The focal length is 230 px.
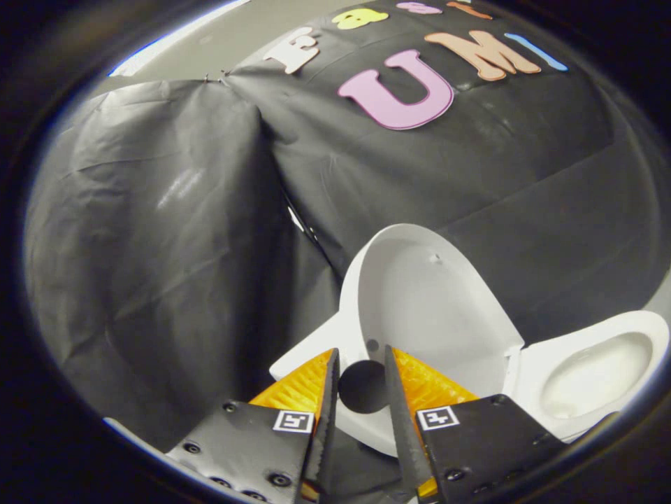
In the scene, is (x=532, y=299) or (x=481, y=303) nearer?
(x=481, y=303)

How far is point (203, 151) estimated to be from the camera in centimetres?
51.2

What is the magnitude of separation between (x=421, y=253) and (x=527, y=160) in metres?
0.47

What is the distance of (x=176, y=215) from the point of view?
1.410 ft

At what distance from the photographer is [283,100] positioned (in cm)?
63.6

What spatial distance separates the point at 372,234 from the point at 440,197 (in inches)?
8.98

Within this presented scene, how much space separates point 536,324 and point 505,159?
60.2cm

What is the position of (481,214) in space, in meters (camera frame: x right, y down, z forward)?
(0.380, -0.119, 0.511)

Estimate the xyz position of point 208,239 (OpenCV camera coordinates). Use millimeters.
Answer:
(-284, -33, 455)

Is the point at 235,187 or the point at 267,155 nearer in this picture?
the point at 235,187

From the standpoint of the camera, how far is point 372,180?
0.61 meters

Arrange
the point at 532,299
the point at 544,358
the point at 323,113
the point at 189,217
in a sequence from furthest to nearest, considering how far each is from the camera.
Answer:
the point at 323,113, the point at 532,299, the point at 189,217, the point at 544,358

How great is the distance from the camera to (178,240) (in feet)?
1.37

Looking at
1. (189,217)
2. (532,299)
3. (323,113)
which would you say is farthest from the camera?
(323,113)

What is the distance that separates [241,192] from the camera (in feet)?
1.80

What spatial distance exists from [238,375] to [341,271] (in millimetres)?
465

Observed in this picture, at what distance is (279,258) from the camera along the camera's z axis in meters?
0.60

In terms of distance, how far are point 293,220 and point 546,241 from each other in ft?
2.50

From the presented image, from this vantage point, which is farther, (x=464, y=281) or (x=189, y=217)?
(x=189, y=217)

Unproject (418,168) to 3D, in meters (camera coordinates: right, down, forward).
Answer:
(0.216, -0.262, 0.552)

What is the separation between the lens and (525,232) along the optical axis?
46.2cm

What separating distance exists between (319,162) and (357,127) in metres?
0.17

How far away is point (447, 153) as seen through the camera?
505mm
